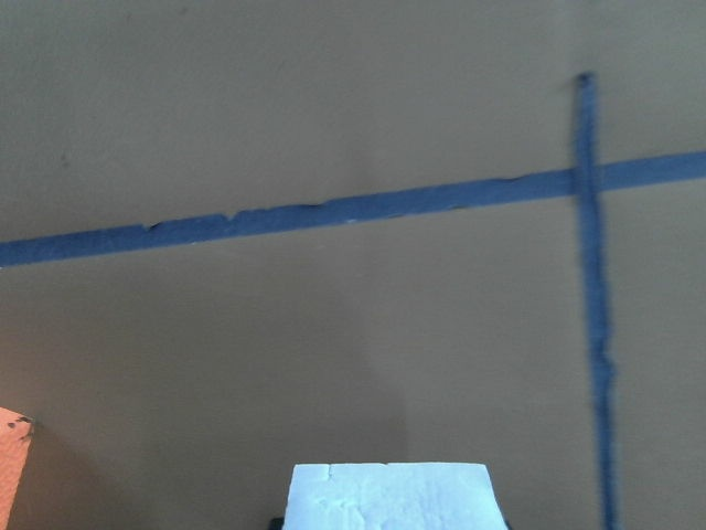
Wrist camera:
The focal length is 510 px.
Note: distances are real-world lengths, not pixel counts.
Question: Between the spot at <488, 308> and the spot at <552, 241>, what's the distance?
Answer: 0.03 meters.

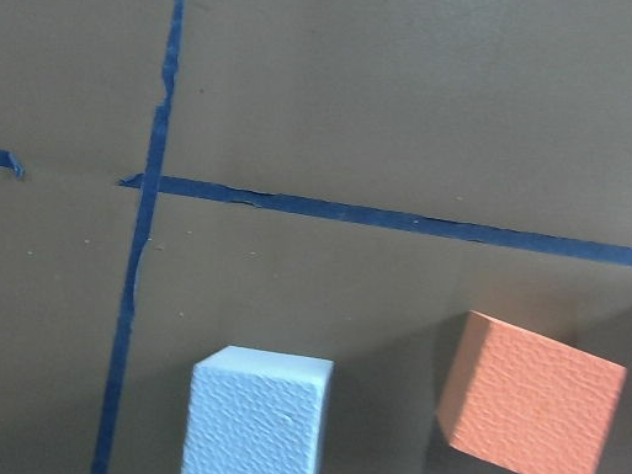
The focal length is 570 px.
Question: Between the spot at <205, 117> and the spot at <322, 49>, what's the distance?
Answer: 0.08 meters.

